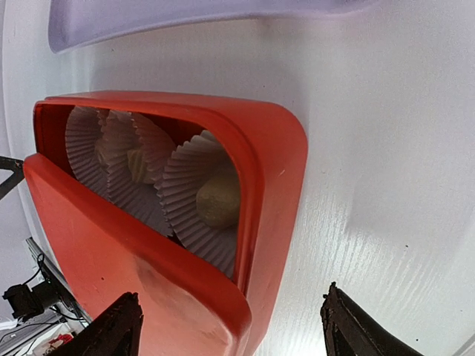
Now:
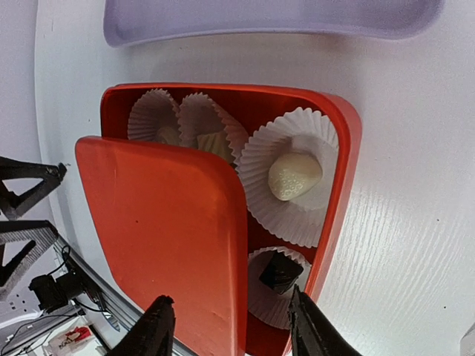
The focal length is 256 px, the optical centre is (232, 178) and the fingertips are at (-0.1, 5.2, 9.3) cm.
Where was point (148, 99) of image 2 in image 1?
[80, 111]
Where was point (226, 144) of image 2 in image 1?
[146, 165]
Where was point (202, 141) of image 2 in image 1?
[131, 157]
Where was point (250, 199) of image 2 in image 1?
[177, 226]
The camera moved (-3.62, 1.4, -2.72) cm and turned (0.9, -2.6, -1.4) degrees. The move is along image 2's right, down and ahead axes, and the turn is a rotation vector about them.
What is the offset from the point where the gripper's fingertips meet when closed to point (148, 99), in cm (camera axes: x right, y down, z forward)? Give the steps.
Match in image 1: (80, 111)
Lens distortion: too large to triangulate
Depth ≈ 19.1 cm
Right of the camera ≈ -6.7 cm
Down from the camera ≈ -6.4 cm
From the fingertips = (right, down, depth) - fingertips = (-6.7, -6.4, 19.1) - (-0.1, 5.2, 9.3) = (-6.6, -11.6, 9.8) cm
If I closed now, would that point be between the fingertips? no
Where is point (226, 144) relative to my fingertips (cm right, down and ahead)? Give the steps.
Match in image 1: (146, 165)
Lens distortion: small
Corrected for the turn = (146, 165) rotated by (-0.9, 2.6, 1.4) degrees = (159, 167)
Disparity in x = 159 - 226 = -67 px
Pixels from centre = 159 - 232 = -73 px
Depth = (focal length × move right - pixels from centre × move ahead) / disparity = (256 × (-3.62) - (-73) × (-2.72)) / (-67) = (-926.72 - 198.56) / (-67) = -1125.28 / (-67) = 16.8 cm
Right of the camera = (x - centre x) × depth / focal length = (226 - 232) × 16.8 / 256 = -0.4 cm
Down from the camera = (y - centre y) × depth / focal length = (144 - 178) × 16.8 / 256 = -2.2 cm
From the fingertips = (right, down, depth) - fingertips = (-0.4, -2.2, 16.8) - (-0.1, 5.2, 9.3) = (-0.3, -7.4, 7.5) cm
If I closed now, would that point be between the fingertips? no
